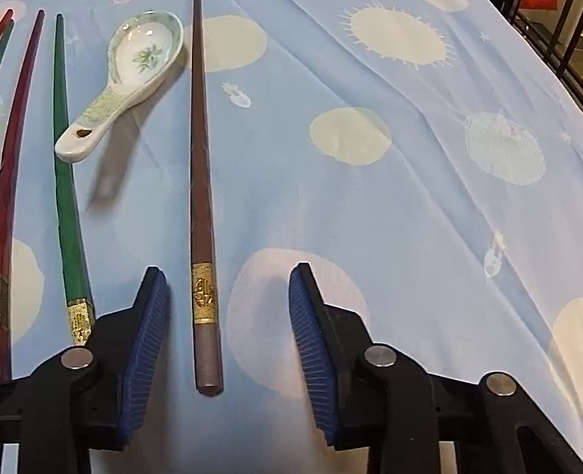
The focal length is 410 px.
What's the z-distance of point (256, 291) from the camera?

about 5.1 inches

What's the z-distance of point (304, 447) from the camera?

about 4.1 inches

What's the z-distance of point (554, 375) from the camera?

about 4.6 inches

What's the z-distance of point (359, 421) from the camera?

about 2.8 inches

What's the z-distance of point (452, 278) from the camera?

about 5.4 inches

